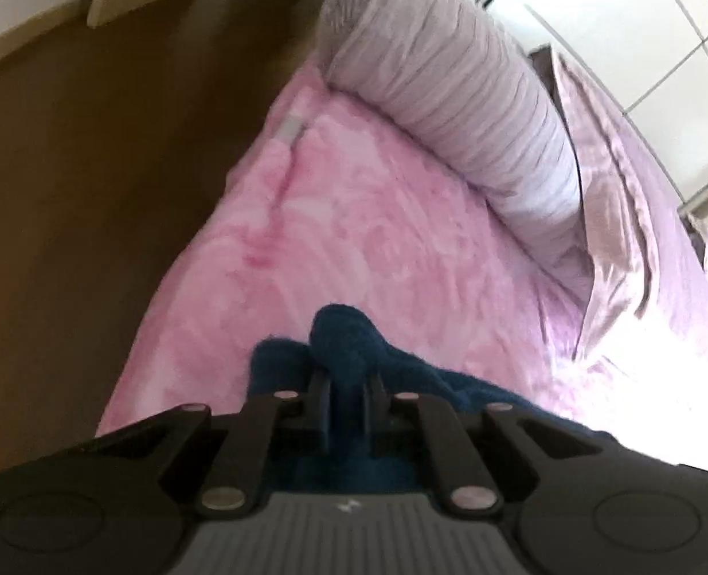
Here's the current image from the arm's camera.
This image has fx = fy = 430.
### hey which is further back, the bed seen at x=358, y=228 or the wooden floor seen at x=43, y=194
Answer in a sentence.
It's the wooden floor.

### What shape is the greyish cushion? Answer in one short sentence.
It is long and rounded, like a thick roll.

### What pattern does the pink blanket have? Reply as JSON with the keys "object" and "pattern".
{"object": "pink blanket", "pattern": "blotchy lighter and darker pink"}

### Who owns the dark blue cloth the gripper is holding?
Can't tell from the photo.

